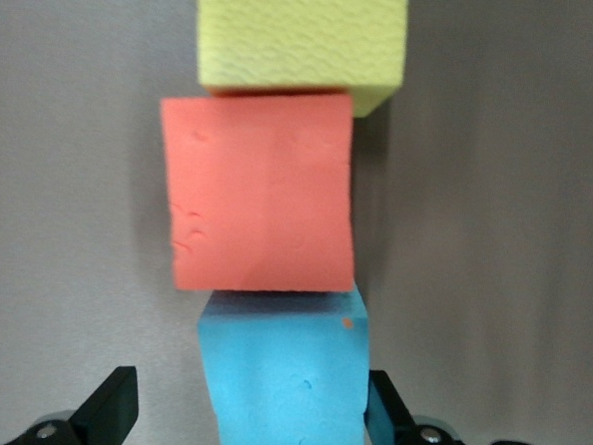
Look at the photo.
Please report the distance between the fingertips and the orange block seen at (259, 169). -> Roughly 96 millimeters.
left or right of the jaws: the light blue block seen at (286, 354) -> Right.
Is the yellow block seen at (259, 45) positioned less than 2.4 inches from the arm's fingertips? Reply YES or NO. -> NO.
